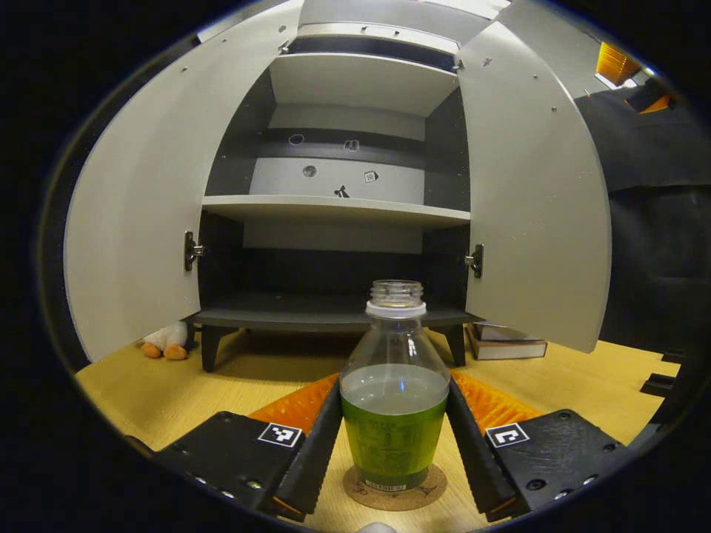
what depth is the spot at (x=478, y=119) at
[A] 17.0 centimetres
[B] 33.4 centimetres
B
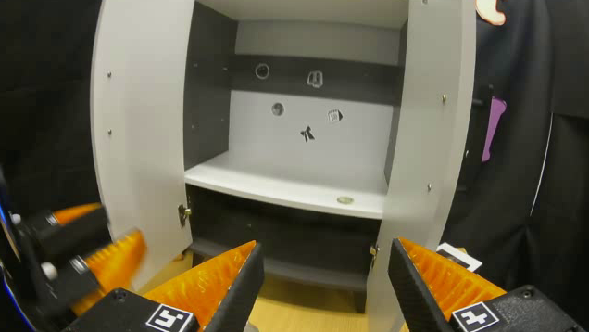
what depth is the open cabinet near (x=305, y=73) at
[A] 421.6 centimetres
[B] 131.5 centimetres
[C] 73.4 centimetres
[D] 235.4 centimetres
C
